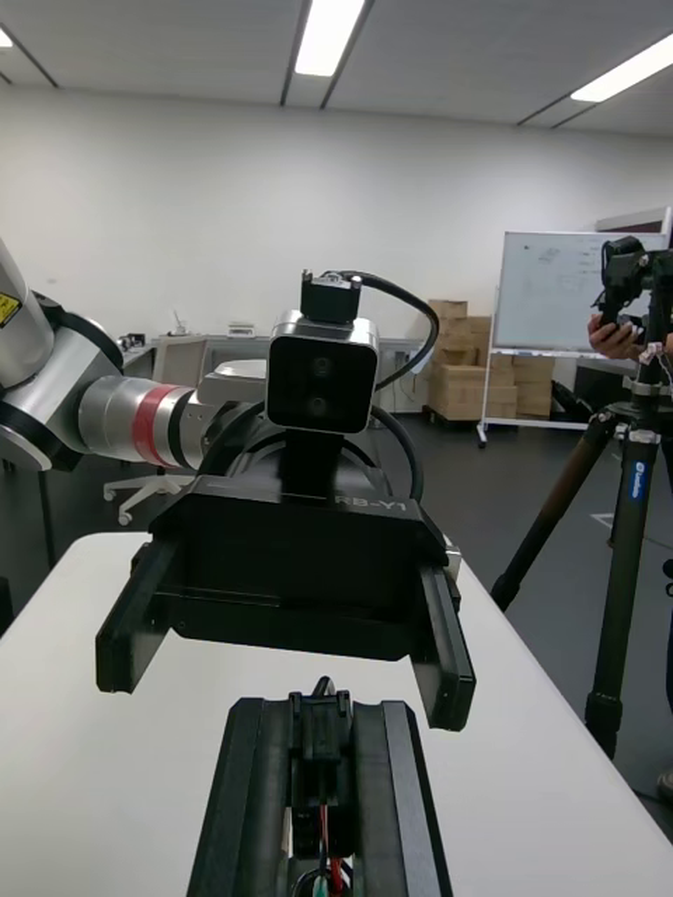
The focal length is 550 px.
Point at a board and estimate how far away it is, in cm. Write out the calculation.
Pixel: (543, 290)
Edge pixels: (557, 349), (561, 232)
Apparent span = sqrt((561 - 557)**2 + (349 - 232)**2) = 117 px
Physical span ~ 90.8 cm
Distance = focal length * physical span / apparent span = 550 * 90.8 / 117 = 426.8 cm
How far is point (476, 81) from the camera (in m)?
4.013
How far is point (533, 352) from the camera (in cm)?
457.1
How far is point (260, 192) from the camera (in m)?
4.639
